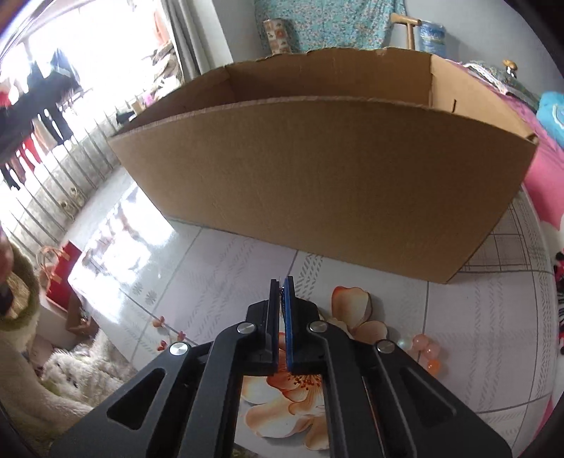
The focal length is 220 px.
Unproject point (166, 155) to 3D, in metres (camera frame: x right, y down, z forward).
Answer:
(-0.081, -0.056, 0.133)

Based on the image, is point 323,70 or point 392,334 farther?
point 323,70

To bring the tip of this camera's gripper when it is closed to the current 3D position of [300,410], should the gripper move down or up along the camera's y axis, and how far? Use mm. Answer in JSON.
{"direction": "down", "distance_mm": 68}

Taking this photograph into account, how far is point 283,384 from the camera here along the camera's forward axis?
10.9 centimetres

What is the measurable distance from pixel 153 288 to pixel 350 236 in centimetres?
17.6

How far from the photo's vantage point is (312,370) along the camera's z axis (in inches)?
2.61

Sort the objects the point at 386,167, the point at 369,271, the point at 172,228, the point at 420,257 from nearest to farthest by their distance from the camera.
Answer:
1. the point at 386,167
2. the point at 420,257
3. the point at 369,271
4. the point at 172,228

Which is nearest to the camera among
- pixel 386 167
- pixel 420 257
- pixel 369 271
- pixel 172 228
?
pixel 386 167

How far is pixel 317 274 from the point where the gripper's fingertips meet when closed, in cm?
3.4

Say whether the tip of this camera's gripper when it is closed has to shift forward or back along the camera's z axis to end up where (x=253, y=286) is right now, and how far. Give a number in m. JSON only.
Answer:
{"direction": "forward", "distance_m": 0.026}

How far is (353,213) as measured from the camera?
109 millimetres

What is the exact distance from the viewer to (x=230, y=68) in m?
0.26

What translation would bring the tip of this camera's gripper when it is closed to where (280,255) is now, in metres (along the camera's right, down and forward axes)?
(-0.001, -0.020, 0.038)

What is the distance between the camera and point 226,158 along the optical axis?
0.11 metres

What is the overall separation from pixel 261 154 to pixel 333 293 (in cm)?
9.8

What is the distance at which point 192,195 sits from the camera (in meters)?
0.17

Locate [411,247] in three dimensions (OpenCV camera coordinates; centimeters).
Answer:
(7.6, 0.8, 10.8)

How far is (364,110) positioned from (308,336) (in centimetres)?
8.5

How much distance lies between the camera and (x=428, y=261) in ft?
0.36

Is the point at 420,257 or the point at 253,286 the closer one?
the point at 420,257

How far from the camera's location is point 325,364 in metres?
0.07

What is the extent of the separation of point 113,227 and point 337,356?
33.0 centimetres

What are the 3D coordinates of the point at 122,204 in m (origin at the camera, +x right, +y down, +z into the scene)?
(-0.258, -0.047, 0.285)

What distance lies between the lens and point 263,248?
175 millimetres

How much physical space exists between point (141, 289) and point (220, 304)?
94 mm

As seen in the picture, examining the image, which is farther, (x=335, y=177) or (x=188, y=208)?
(x=188, y=208)

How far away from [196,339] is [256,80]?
336 millimetres
